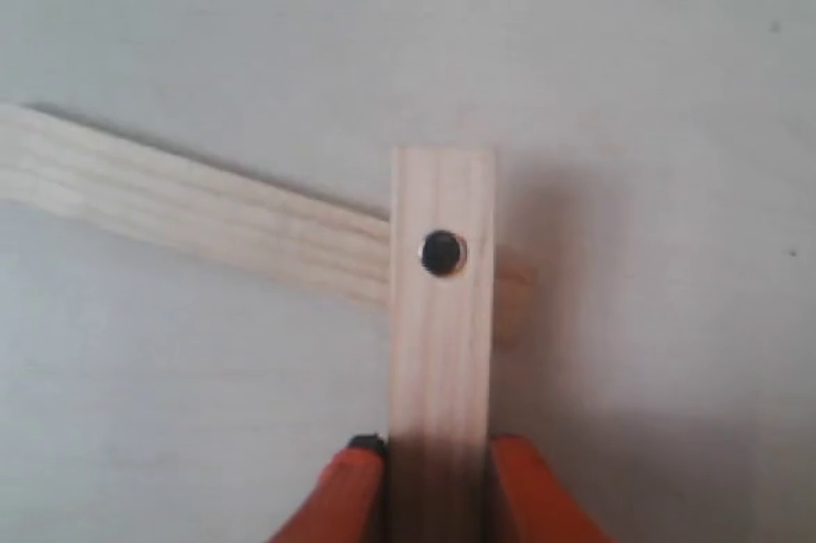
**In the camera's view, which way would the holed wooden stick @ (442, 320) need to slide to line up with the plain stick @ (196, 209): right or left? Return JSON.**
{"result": "left"}

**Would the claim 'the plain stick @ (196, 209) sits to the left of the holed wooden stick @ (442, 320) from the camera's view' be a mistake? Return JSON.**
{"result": "no"}

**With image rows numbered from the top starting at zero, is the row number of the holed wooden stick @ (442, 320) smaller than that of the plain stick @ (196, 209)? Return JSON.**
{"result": "no"}

